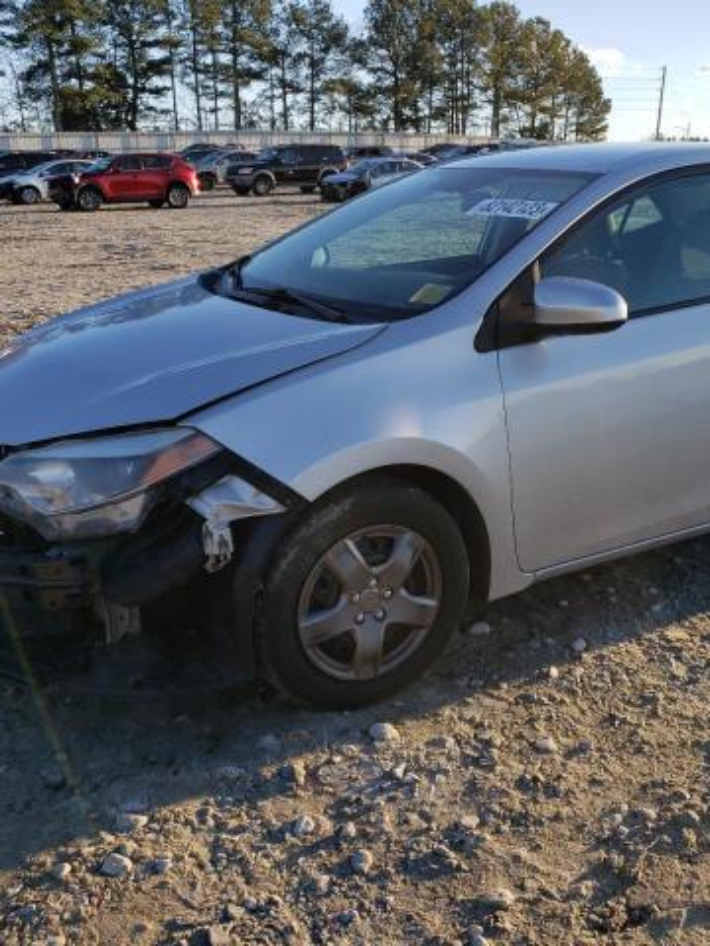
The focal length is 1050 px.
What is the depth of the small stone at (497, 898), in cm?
250.6
